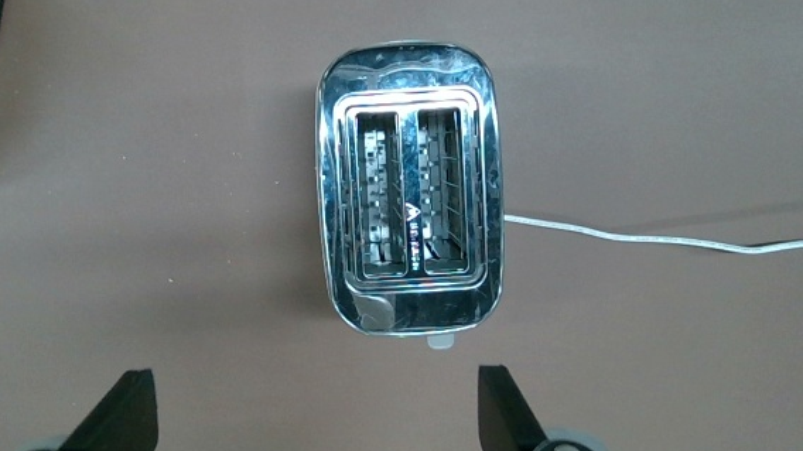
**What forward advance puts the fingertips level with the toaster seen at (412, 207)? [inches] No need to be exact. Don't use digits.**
twelve inches

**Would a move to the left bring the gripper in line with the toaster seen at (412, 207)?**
no

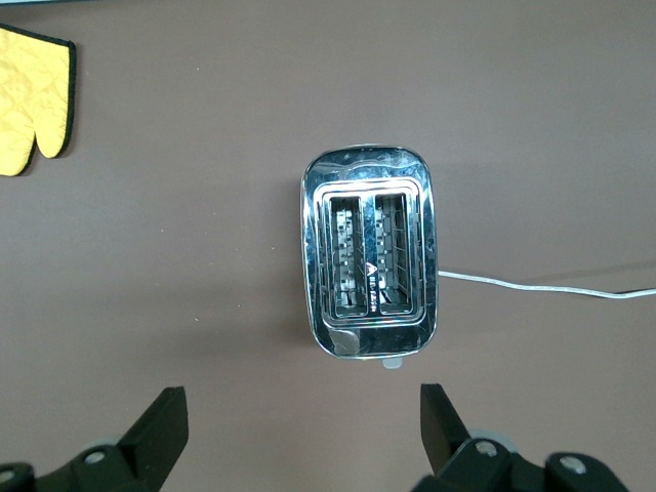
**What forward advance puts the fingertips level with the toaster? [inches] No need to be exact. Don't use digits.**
twelve inches

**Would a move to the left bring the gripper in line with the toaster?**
no

